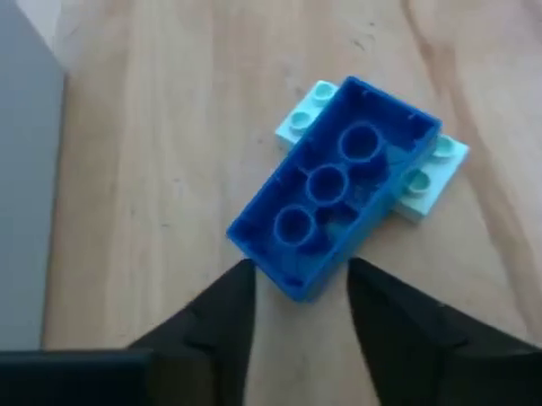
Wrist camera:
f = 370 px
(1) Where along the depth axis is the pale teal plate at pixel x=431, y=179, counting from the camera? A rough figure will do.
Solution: About 12 cm.
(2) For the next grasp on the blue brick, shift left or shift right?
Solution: Right, that's it.
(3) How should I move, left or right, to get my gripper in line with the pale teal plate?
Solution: Pretty sure it's right.
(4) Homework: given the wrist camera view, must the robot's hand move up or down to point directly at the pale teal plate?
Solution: Go up.
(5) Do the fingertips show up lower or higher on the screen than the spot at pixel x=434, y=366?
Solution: In the picture, the fingertips appear higher than the spot at pixel x=434, y=366.
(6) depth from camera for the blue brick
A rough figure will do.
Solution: Approximately 11 cm.
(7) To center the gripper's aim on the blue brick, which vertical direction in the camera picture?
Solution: Go up to aim at the blue brick.
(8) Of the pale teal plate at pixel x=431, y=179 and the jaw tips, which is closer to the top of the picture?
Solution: The pale teal plate at pixel x=431, y=179 is closer to the top edge than the jaw tips.
